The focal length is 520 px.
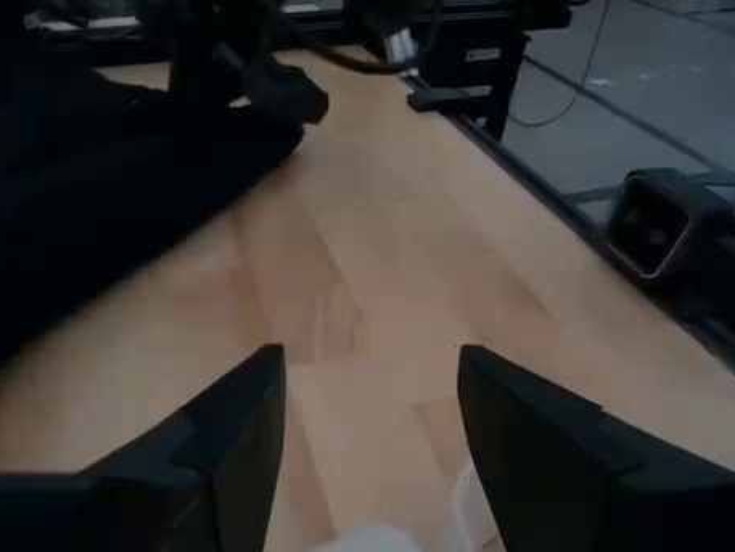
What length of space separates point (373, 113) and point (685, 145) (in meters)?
2.314

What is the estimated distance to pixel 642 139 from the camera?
2.357 meters

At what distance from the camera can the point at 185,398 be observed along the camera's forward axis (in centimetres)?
21.7

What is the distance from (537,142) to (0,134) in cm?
220.3

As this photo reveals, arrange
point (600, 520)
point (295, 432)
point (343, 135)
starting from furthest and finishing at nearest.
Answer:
point (343, 135)
point (295, 432)
point (600, 520)

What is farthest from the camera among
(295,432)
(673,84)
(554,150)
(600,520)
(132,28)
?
(673,84)

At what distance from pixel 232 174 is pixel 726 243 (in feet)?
0.912

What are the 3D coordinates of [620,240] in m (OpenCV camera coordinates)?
(0.137, -0.019, 0.293)

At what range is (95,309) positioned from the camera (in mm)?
254

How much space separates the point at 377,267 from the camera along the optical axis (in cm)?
29.2

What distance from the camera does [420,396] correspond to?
8.92 inches

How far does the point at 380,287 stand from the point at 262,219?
3.66 inches

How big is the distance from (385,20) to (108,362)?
254 mm

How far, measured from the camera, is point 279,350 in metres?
0.101

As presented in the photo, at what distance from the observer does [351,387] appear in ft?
0.747

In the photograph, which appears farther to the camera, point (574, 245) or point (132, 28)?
point (132, 28)

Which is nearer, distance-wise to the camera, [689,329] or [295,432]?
[295,432]

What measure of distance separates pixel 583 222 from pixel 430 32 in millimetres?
353

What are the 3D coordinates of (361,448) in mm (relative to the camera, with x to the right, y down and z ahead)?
(-3, 68, 206)

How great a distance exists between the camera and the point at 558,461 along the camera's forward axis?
7.0 centimetres

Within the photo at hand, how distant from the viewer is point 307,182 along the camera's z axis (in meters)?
0.359

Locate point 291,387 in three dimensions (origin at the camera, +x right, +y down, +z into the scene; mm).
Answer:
(-33, 48, 226)

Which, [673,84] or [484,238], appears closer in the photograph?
[484,238]
